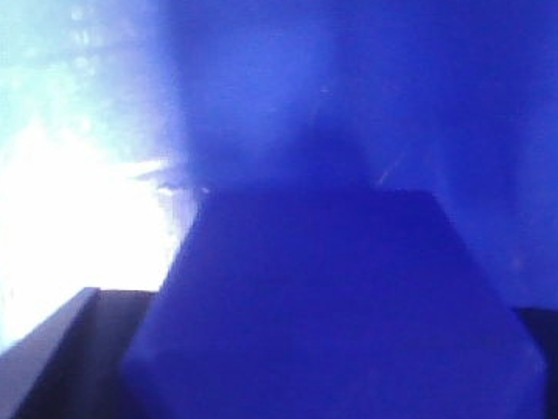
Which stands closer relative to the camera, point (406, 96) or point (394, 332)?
point (394, 332)

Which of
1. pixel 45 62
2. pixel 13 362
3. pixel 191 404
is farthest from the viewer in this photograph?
pixel 45 62

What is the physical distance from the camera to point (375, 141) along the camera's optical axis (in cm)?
16.6

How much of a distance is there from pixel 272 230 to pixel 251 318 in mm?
36

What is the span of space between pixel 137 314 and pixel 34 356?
0.54 inches

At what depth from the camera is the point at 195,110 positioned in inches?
6.53

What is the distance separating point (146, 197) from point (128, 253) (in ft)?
0.043

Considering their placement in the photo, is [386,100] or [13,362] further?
[386,100]

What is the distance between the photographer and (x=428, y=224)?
0.120 meters

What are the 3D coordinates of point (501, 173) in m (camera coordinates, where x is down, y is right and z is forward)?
(-0.008, 0.047, 0.161)

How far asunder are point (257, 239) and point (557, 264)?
7.9 cm

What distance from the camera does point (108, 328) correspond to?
102 millimetres

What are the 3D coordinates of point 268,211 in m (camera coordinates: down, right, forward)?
(0.000, -0.002, 0.130)

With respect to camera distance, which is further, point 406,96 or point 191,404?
point 406,96

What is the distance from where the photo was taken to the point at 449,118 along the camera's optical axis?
0.535ft

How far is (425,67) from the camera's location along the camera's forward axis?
6.42 inches

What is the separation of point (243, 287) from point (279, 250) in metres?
0.016

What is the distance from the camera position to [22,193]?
176 mm

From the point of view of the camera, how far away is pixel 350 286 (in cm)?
9.1

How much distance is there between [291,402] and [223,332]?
0.011 meters

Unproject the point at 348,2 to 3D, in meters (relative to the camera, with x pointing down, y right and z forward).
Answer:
(-0.044, 0.015, 0.162)

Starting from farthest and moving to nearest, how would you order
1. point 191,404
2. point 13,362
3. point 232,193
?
point 232,193 → point 13,362 → point 191,404

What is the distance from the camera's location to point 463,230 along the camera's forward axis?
0.160 meters
